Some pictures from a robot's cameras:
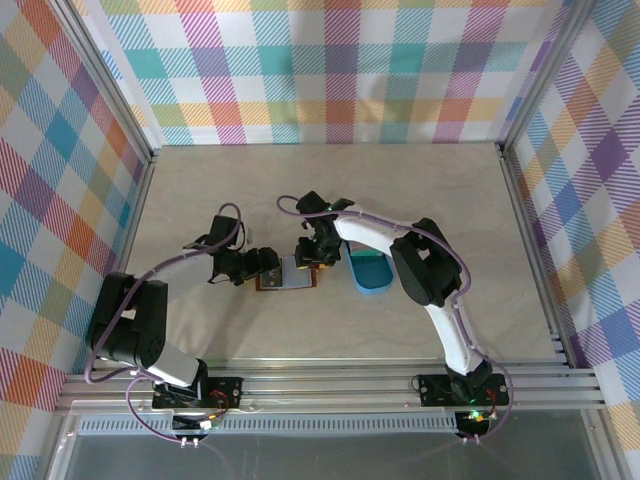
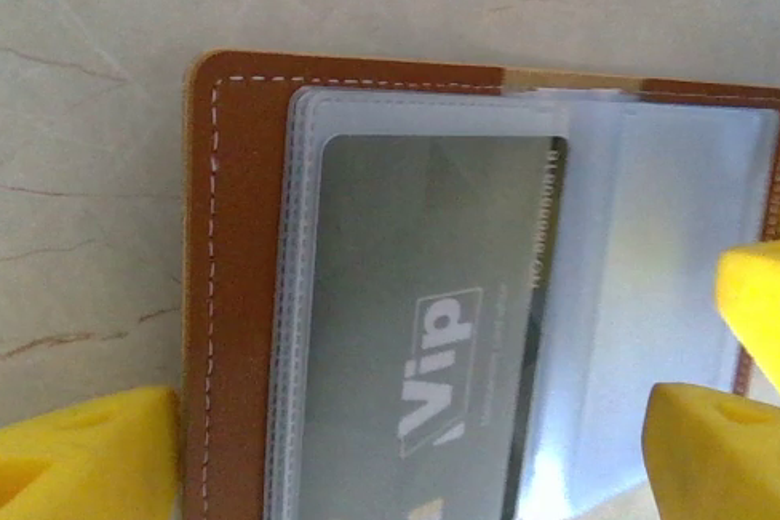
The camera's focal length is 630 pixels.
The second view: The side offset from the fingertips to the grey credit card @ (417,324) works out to 0.1 centimetres to the right.
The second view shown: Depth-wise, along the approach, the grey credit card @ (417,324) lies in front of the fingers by 2.0 centimetres.
